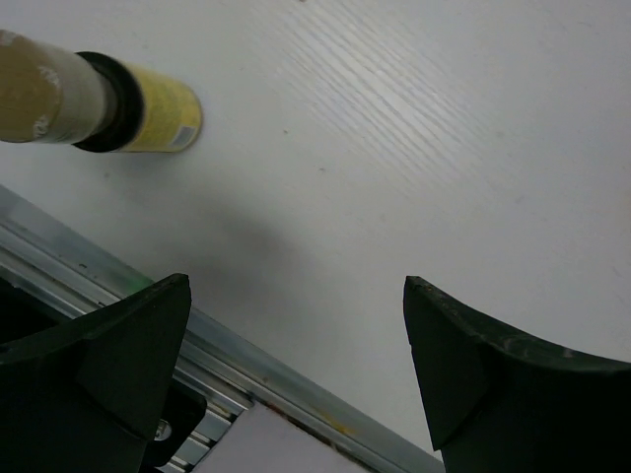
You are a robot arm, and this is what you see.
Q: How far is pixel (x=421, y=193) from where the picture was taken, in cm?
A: approx. 26.6 centimetres
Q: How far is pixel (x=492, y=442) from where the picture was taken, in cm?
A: approx. 7.6 centimetres
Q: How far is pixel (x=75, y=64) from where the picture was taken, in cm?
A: approx. 10.9 centimetres
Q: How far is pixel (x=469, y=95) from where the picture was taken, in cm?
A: approx. 25.2 centimetres
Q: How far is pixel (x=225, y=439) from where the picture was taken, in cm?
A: approx. 30.4 centimetres
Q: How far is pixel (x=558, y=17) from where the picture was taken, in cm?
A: approx. 24.3 centimetres
